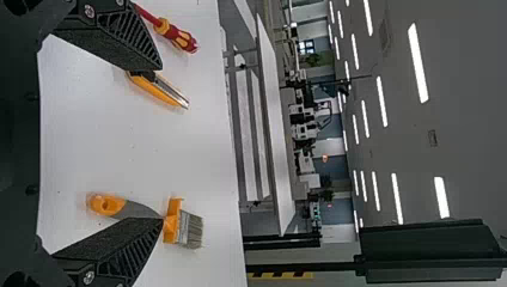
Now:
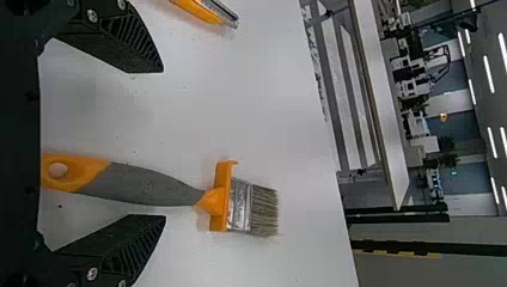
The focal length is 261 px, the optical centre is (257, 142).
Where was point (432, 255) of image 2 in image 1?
[306, 274]
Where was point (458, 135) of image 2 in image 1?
[334, 174]
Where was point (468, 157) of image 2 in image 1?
[340, 193]
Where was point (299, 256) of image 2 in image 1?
[211, 265]
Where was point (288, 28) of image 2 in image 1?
[217, 99]
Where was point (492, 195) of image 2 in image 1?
[354, 225]
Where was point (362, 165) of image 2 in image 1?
[258, 197]
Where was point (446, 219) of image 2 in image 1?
[317, 244]
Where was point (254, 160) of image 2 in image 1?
[189, 197]
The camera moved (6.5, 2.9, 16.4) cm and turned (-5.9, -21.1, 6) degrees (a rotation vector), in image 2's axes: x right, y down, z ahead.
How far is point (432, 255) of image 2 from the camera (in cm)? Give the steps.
Match in image 1: (306, 274)
Lens distortion: small
With the camera's turn undone = (306, 274) rotated by (5.9, 21.1, -6) degrees = (428, 248)
Shift in y = 248 − 255 = -7 px, too small to triangulate
Depth by eye ≈ 196.0 cm
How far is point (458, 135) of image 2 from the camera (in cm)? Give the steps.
Match in image 1: (334, 174)
Lens distortion: small
With the camera's turn undone = (334, 174) rotated by (5.9, 21.1, -6) degrees = (459, 135)
Shift in x = 459 − 458 = 1 px, too small to triangulate
Depth by eye ≈ 1111.4 cm
